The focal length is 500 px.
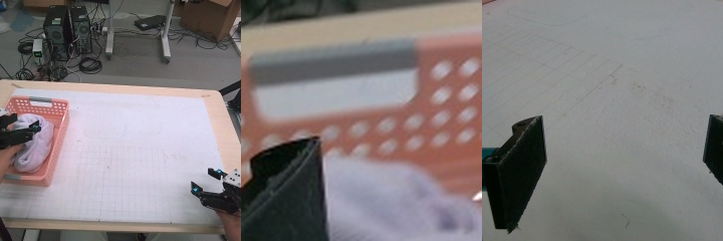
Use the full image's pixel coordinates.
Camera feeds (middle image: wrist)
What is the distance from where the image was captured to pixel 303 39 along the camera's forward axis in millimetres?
431

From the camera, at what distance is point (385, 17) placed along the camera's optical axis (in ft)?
1.487

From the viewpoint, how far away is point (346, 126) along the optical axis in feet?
0.876

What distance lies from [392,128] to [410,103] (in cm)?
1.8

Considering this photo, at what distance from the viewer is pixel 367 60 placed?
0.828ft

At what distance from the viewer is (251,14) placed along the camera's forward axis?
1.667 meters

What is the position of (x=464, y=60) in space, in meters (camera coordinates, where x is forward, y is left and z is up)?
(0.253, -0.054, 0.031)

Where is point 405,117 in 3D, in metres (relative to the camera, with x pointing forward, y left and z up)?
(0.267, -0.025, 0.002)

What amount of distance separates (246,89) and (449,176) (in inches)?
4.70

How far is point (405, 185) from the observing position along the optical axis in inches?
8.29

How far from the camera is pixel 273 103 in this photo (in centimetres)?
35.4

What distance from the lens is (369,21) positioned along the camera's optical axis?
1.474 ft

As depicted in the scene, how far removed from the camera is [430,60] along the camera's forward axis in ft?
0.825

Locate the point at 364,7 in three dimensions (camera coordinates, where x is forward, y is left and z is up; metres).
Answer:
(1.715, -0.019, 0.379)
